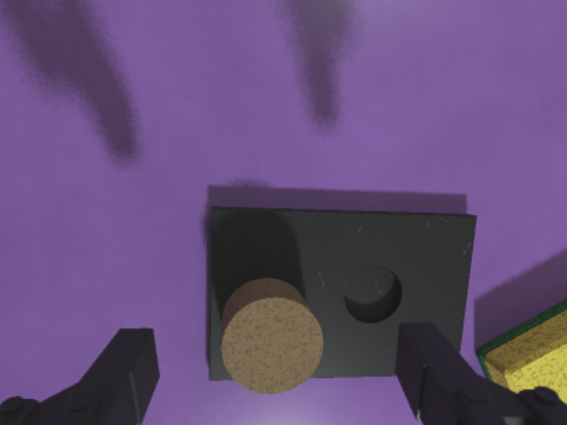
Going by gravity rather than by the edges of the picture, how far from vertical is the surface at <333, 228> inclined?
~90°.

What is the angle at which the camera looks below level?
~79°.

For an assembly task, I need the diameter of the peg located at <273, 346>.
~1.5 inches.

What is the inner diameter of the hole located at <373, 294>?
~1.1 inches.

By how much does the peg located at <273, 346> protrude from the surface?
~1.1 inches.

